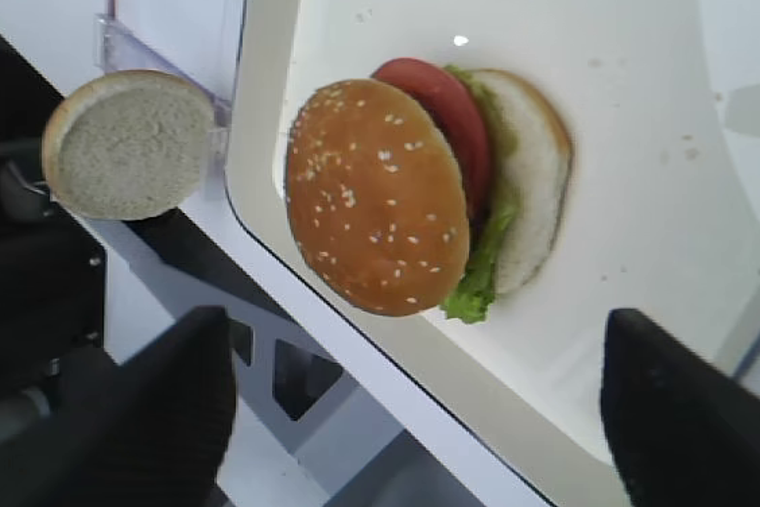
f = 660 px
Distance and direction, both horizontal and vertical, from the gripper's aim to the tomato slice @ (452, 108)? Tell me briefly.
0.5 in right and 0.5 in up, roughly.
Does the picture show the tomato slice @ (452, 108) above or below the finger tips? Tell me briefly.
The tomato slice @ (452, 108) appears above the finger tips in the picture.
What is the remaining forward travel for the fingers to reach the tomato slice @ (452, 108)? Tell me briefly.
4.7 in in the pointing direction.
